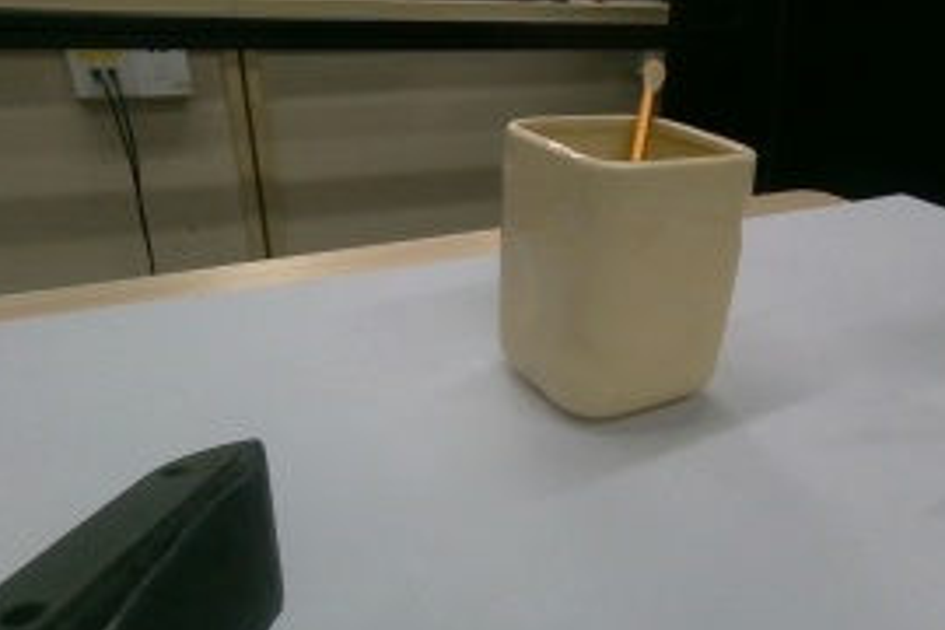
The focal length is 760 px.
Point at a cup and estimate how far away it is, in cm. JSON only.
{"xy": [617, 250], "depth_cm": 27.5}
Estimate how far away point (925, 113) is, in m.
1.18
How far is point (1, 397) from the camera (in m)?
0.31
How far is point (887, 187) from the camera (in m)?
1.29
